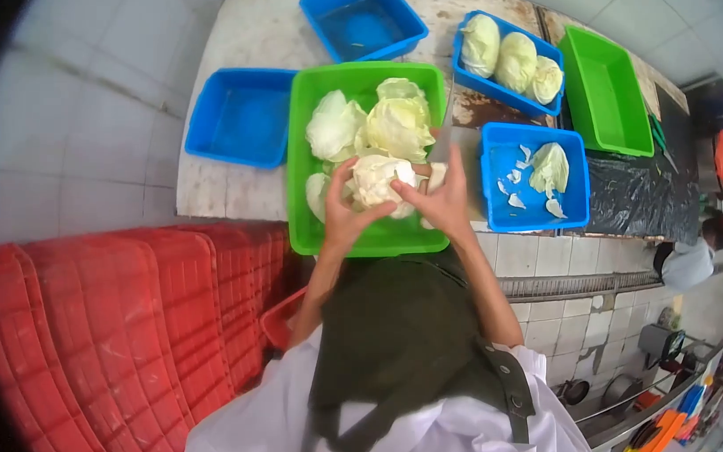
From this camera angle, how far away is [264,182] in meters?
0.648

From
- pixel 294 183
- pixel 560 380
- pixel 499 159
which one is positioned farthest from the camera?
pixel 560 380

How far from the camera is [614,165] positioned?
1.887 feet

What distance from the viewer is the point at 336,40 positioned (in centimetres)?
62.2

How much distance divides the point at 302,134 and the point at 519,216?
55.7 centimetres

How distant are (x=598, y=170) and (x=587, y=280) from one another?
138.7cm

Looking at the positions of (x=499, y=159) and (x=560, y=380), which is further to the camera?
(x=560, y=380)

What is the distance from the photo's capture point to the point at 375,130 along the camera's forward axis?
19.75 inches

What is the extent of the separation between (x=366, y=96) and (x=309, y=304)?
48.1cm

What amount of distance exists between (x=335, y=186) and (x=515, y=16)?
2.651 feet

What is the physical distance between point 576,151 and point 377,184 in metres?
0.544

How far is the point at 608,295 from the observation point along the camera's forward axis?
4.625 ft

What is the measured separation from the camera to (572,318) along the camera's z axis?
1.444 m

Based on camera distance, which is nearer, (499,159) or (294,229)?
(294,229)

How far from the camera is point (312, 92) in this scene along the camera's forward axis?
0.524m

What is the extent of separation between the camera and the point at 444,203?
14.50 inches

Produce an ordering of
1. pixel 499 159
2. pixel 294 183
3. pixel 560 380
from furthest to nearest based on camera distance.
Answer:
pixel 560 380 > pixel 499 159 > pixel 294 183

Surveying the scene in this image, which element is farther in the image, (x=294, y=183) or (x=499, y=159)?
(x=499, y=159)

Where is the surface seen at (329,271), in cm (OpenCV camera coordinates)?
(-5.1, 7.3, 43.1)

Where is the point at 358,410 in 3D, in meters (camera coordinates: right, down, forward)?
(-0.006, 0.156, 0.193)

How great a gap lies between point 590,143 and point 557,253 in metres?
1.259

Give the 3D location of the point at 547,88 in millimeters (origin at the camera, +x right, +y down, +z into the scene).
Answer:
(438, -334, 477)

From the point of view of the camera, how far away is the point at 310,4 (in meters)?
0.530
